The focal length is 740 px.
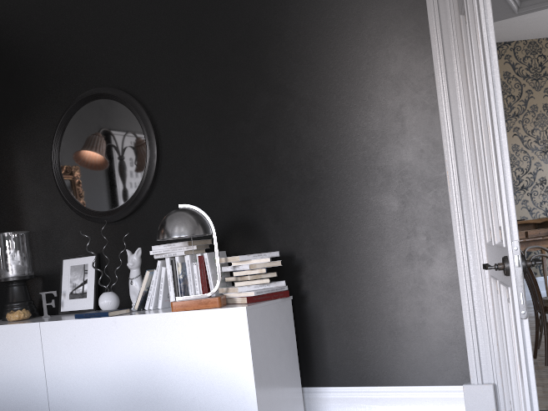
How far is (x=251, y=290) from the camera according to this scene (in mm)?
4112

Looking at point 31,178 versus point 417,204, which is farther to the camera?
point 31,178

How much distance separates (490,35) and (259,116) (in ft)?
6.00

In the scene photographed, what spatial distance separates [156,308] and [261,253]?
798mm

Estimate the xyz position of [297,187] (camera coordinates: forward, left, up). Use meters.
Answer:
(4.41, -0.14, 0.10)

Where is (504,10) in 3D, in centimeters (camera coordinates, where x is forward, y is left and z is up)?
(440, -130, 110)

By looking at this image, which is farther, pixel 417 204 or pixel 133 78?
pixel 133 78

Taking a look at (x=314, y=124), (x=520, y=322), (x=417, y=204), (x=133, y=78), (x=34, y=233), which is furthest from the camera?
(x=34, y=233)

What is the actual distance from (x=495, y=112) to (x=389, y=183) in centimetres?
129

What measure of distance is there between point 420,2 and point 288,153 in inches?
43.1

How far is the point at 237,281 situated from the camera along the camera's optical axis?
420 cm

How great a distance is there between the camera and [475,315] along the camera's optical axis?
12.9 feet

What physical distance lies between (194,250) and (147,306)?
47cm

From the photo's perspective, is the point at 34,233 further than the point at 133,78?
Yes

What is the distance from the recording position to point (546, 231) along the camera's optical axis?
10.9 metres

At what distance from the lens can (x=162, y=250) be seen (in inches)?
173

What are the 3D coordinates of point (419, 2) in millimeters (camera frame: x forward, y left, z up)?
(4103, -768, 1080)

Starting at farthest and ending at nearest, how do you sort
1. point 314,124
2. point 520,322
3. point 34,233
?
point 34,233, point 314,124, point 520,322

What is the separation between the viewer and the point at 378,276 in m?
4.18

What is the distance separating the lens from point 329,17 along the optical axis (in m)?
4.33

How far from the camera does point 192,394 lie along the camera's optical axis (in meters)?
3.96

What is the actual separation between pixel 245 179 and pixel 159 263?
2.42ft

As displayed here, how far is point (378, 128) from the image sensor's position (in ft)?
13.8
